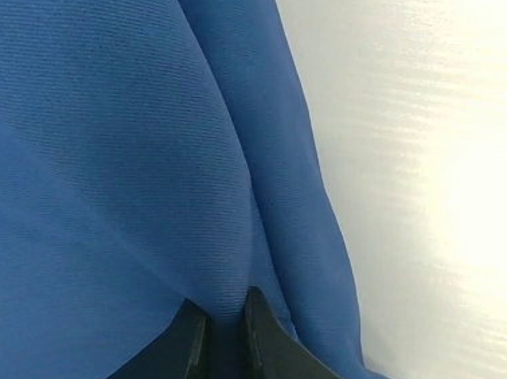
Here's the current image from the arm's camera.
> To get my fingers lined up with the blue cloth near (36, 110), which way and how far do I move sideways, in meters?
0.05 meters left.
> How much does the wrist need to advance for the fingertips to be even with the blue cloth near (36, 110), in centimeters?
2 centimeters.
